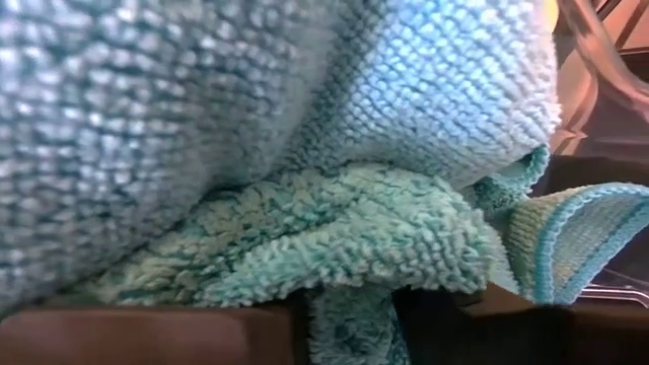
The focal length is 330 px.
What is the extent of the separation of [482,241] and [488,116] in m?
0.029

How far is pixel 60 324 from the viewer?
0.034 m

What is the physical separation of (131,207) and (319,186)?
40mm

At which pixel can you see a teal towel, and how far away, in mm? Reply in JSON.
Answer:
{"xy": [345, 248], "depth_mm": 67}

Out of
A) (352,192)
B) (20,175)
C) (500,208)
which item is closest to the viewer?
(20,175)

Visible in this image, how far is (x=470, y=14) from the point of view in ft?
0.216

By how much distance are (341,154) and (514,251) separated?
0.245 ft

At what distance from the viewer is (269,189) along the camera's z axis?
8.0 centimetres

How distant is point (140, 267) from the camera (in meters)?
0.068

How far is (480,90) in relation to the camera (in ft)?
0.240

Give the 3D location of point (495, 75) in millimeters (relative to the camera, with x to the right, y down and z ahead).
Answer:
(37, -24, 71)

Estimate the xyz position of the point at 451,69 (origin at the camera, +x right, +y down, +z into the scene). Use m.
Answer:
(0.027, -0.025, 0.071)

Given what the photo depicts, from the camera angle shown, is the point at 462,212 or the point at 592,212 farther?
the point at 592,212

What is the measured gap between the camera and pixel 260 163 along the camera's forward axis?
0.080 metres

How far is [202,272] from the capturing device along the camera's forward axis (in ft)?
0.229

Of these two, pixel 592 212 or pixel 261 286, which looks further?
pixel 592 212

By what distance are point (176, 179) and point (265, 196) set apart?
0.78 inches

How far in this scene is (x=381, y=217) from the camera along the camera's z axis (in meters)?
0.072
